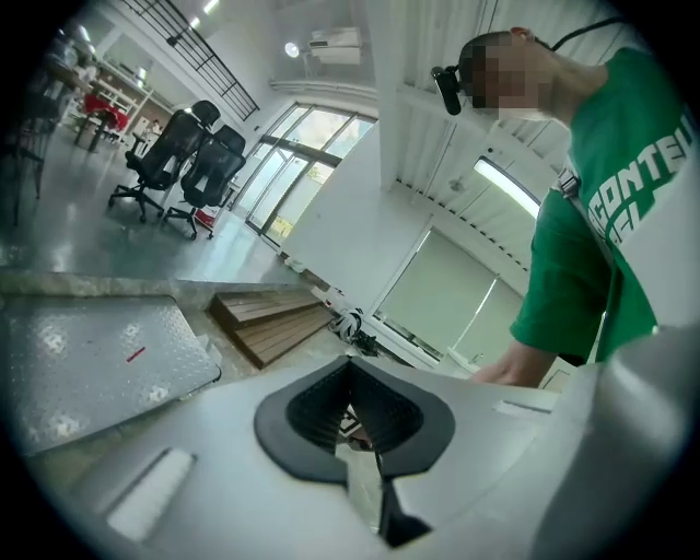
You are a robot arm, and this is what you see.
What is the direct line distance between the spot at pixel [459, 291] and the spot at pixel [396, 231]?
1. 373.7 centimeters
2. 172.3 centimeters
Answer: 2
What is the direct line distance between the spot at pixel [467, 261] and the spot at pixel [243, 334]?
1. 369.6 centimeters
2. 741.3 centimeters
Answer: 1
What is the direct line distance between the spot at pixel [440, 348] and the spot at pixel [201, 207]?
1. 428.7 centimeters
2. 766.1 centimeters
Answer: 1
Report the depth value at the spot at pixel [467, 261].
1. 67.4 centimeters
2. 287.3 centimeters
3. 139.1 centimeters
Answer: 2
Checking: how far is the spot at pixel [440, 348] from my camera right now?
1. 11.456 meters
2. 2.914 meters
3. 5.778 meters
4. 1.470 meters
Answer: 2
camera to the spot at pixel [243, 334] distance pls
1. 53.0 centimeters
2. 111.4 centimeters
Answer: 2
